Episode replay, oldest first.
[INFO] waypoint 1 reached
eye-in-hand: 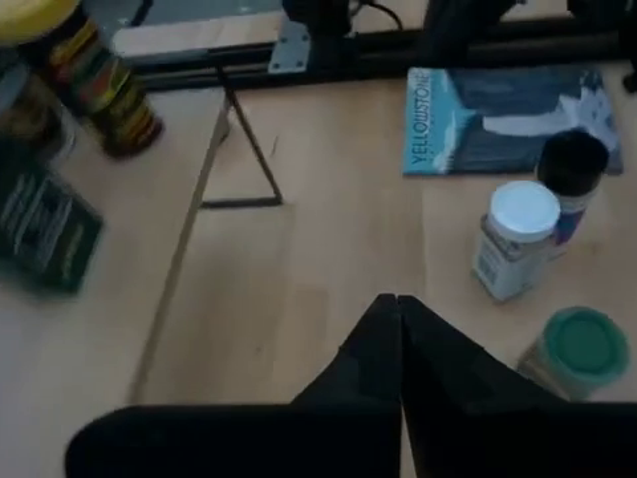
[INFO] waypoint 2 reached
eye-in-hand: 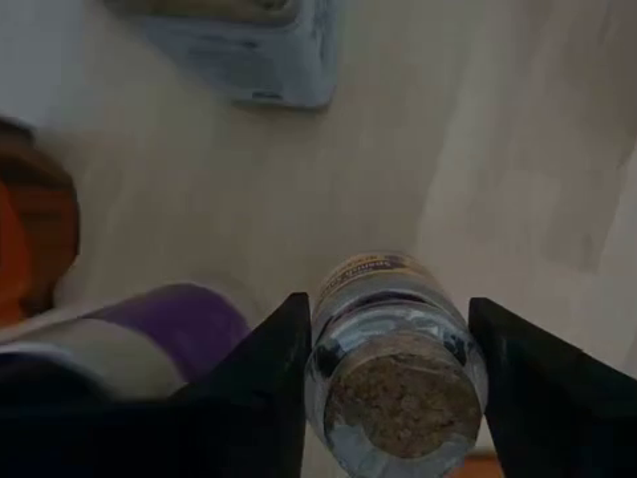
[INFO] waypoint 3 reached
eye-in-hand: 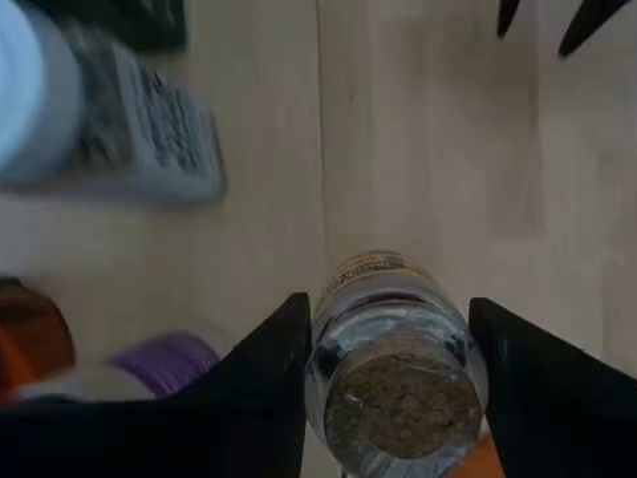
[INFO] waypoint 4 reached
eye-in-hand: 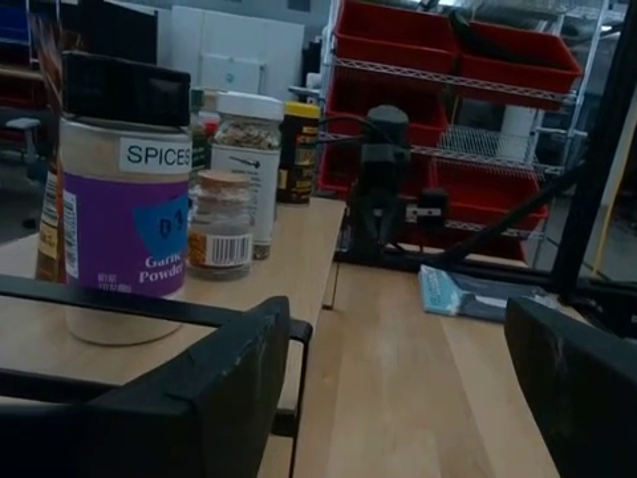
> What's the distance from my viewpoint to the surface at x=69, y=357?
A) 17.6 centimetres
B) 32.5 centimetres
A
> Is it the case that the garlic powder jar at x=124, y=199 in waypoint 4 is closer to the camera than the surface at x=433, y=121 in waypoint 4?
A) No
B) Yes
B
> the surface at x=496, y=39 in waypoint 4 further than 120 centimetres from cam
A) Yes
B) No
A
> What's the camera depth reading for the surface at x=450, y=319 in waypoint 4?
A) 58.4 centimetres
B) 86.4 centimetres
A
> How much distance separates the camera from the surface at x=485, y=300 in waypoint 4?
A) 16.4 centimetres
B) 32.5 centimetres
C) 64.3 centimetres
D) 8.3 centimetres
C
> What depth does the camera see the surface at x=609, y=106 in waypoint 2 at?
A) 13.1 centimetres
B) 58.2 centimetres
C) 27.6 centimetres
C
